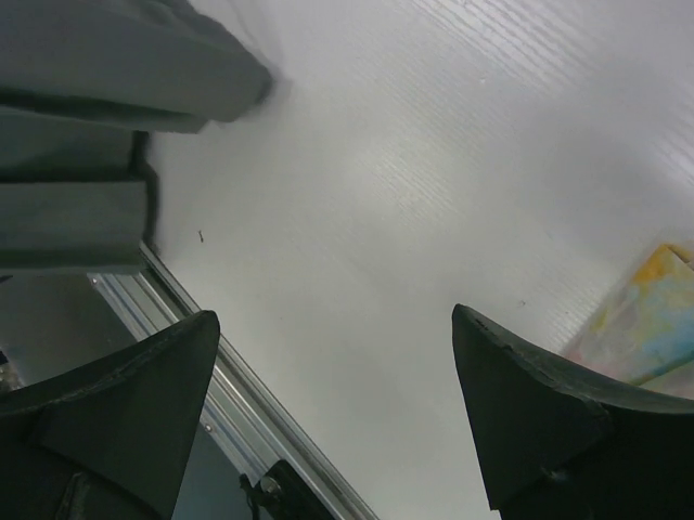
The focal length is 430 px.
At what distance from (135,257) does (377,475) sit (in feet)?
1.05

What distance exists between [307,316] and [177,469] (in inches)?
9.67

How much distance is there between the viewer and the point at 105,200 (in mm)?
386

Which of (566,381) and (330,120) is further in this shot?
(330,120)

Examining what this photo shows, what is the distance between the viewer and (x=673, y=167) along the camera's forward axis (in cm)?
20.1

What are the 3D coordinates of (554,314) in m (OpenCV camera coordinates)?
(0.120, 0.030, 0.248)

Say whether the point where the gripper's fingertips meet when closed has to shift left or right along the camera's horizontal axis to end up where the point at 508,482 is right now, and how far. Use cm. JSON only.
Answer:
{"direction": "right", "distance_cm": 4.2}

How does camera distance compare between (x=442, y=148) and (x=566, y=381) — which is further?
(x=442, y=148)

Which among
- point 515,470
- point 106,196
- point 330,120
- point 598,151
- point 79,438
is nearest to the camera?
point 79,438

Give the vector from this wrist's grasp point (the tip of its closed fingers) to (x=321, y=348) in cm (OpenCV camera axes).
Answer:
(-1.8, 5.2, 21.0)

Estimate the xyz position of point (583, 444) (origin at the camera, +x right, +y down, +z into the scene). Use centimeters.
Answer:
(3.7, 2.8, 6.6)

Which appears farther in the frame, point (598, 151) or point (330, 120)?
point (330, 120)

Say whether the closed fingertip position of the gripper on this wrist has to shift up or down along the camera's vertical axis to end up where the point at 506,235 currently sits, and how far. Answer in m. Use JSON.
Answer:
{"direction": "up", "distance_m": 0.035}

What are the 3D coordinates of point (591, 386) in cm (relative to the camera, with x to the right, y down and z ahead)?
(4.5, 2.3, 7.9)

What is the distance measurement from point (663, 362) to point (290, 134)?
268 mm

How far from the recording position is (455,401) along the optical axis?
0.986ft

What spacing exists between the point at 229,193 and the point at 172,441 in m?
0.29

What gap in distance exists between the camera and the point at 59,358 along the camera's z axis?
2.156 ft

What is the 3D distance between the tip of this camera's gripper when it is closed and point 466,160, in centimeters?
15.1

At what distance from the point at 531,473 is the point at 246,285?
1.091 ft

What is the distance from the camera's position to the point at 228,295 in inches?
16.10

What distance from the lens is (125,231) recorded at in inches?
16.37

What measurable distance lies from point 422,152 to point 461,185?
3.2 centimetres

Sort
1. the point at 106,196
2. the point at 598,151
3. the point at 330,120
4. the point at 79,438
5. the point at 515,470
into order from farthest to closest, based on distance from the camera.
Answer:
the point at 106,196
the point at 330,120
the point at 598,151
the point at 515,470
the point at 79,438

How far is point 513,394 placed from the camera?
0.09m

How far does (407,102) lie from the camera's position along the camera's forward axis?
10.37 inches

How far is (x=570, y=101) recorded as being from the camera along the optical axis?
217 mm
